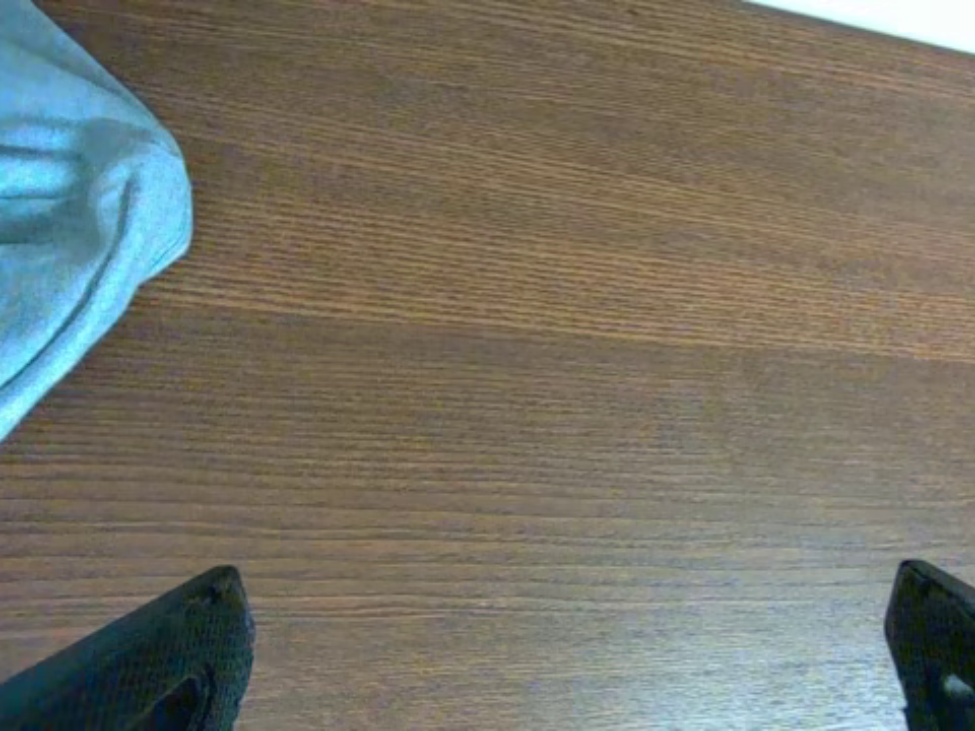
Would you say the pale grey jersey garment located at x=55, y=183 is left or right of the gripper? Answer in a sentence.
To reach the pale grey jersey garment located at x=55, y=183, the hand has to go left.

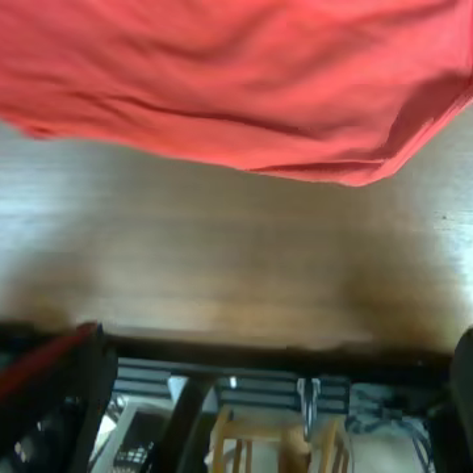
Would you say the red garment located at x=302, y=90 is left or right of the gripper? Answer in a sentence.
To reach the red garment located at x=302, y=90, the hand has to go right.

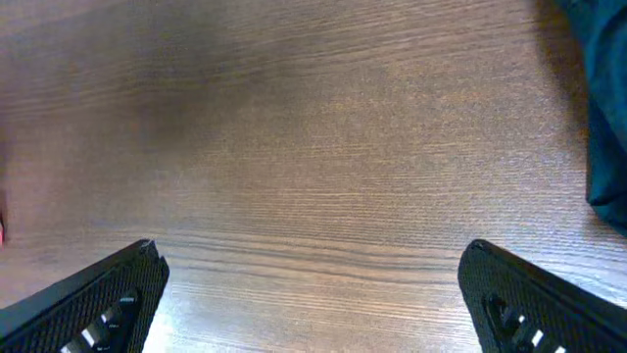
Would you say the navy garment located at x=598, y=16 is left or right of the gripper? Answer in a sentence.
To reach the navy garment located at x=598, y=16, the hand has to go right.

